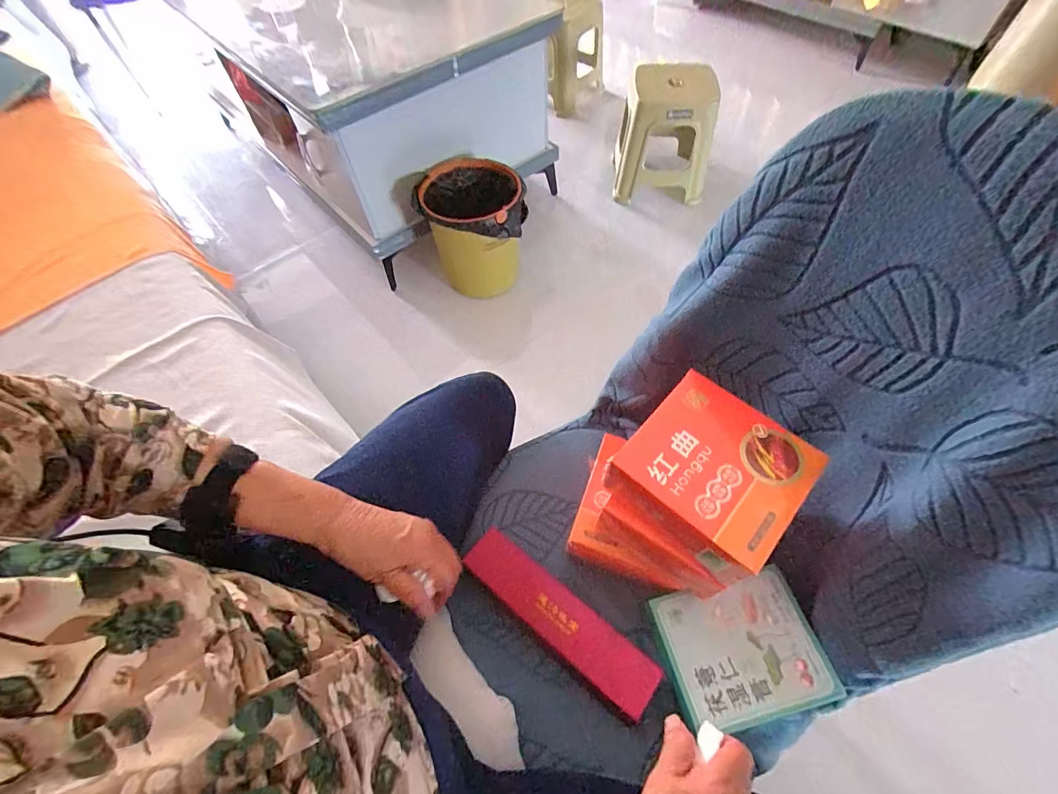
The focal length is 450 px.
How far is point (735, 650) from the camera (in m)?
0.409
